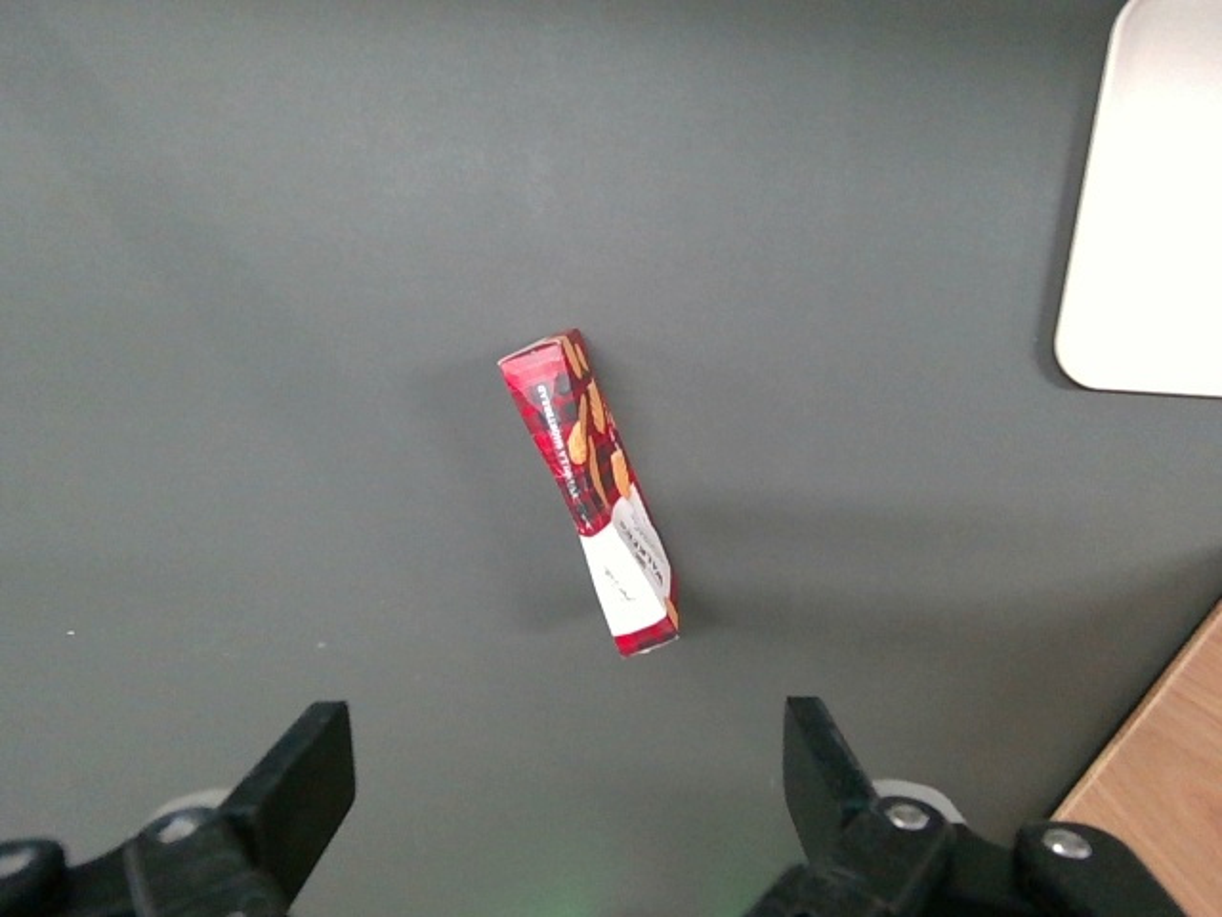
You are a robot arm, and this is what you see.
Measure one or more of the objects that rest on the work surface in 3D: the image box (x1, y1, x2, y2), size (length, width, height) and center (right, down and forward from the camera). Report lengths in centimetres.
red snack box: [498, 329, 678, 657]; [21.0, 4.7, 11.5]; [-0.6, 1.8, 51.2] cm

